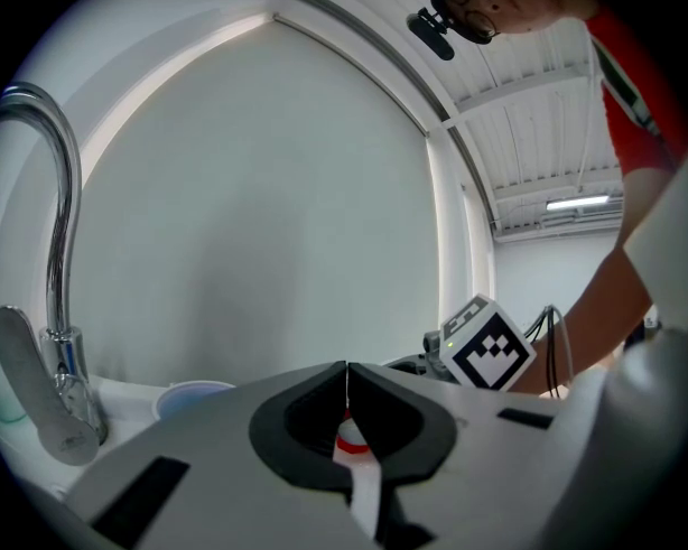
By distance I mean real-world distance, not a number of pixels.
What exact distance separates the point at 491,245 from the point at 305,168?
3.14 metres

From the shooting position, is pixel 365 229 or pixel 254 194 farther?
pixel 365 229

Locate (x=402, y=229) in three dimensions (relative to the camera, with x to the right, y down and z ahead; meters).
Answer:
(0.283, -0.223, 0.778)

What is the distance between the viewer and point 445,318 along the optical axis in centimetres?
99.0

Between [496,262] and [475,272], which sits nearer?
[475,272]

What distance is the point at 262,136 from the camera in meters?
0.37

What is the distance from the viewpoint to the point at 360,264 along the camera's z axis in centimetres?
57.1

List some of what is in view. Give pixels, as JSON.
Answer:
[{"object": "chrome faucet", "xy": [64, 227]}]

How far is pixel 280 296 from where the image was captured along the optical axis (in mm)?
386

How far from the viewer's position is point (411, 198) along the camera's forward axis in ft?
2.90

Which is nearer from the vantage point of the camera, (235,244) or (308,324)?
(235,244)

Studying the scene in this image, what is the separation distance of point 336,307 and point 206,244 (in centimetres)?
36.6

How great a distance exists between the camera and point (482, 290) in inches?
63.76

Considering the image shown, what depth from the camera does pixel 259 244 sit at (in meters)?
0.36

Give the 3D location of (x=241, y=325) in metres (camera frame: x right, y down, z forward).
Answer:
(-0.220, 0.107, 0.323)

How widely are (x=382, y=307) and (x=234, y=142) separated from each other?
70.4 centimetres

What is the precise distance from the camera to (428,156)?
122.9 centimetres

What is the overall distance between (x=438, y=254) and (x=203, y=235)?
1.23 metres
